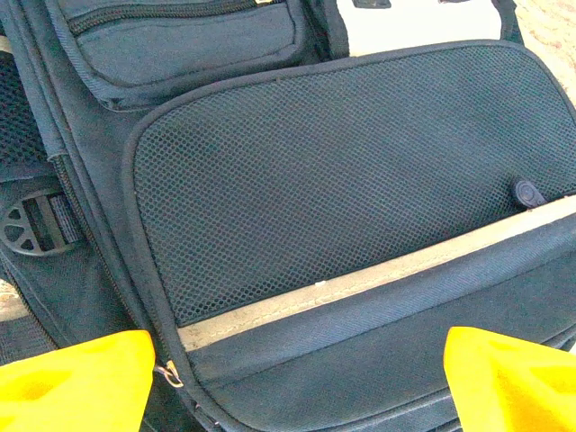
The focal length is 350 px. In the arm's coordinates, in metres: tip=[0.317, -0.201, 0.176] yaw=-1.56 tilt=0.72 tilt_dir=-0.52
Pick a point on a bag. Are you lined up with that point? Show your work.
Bag: at (299, 224)
Going straight down, the gripper lands at: (244, 323)
Offset right in the picture: about 0.024 m
Offset up in the picture: about 0.041 m
Picture right, in the arm's axes = (cos(yaw), sin(yaw)) = (cos(-1.56), sin(-1.56)) = (0.011, -1.000)
Picture up, in the arm's axes = (-sin(yaw), cos(yaw)) = (1.000, 0.011)
Move = offset right * picture right + offset up * picture up = 0.024 * (0.011, -1.000) + 0.041 * (1.000, 0.011) = (0.041, -0.024) m
Goal = tip + move = (0.317, -0.201) + (0.041, -0.024) = (0.358, -0.225) m
Distance to move = sqrt(0.041^2 + (-0.024)^2) = 0.048 m
Lined up (within 0.02 m)? 0.048 >= 0.02, so no
